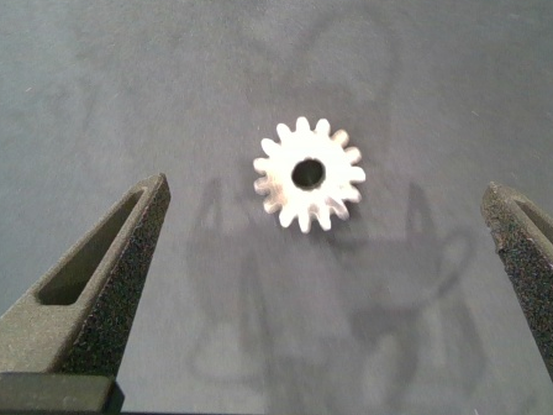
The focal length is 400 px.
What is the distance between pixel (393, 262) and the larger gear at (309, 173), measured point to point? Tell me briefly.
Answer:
~71 mm
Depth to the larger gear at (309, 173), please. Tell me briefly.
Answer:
It's about 190 mm away.
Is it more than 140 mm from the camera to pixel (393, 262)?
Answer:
yes
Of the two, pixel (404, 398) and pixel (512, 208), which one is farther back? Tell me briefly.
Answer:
Pixel (404, 398).
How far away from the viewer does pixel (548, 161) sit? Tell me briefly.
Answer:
Looks like 205 mm.
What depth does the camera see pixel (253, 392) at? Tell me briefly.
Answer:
It's about 229 mm away.
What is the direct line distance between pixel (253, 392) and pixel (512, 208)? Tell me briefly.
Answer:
Roughly 179 mm in a straight line.
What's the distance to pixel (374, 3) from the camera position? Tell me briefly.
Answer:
197 mm from the camera.
